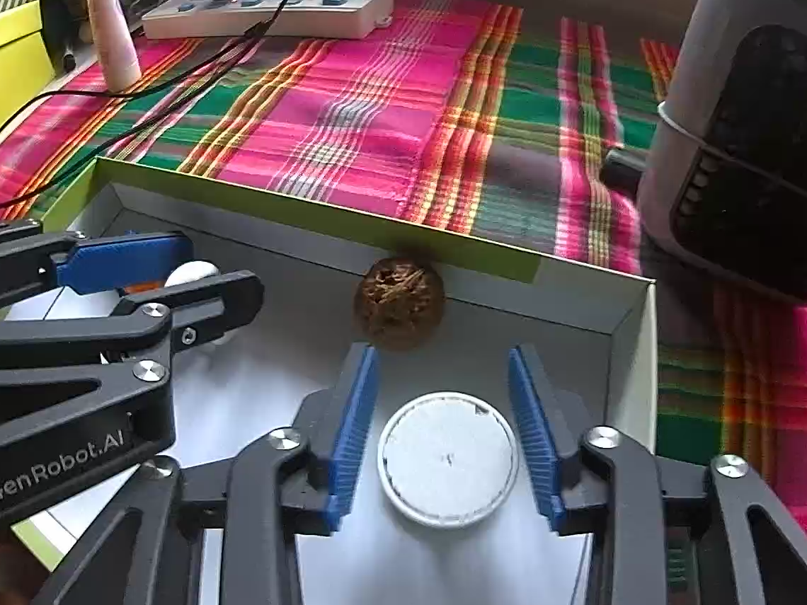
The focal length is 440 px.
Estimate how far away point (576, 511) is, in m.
0.063
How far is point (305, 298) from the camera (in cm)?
15.5
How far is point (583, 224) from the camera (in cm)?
18.7
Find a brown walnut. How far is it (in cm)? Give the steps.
Position in the image: (399, 303)
Endpoints: (355, 318), (444, 287)
Apparent span = √((444 − 355)² + (318 − 287)²) = 94 px
True span ≈ 2.9 cm
Distance = focal length × true span / apparent span = 440 × 2.9 / 94 = 13.6 cm
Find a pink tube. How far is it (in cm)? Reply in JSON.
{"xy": [110, 15], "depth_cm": 22.2}
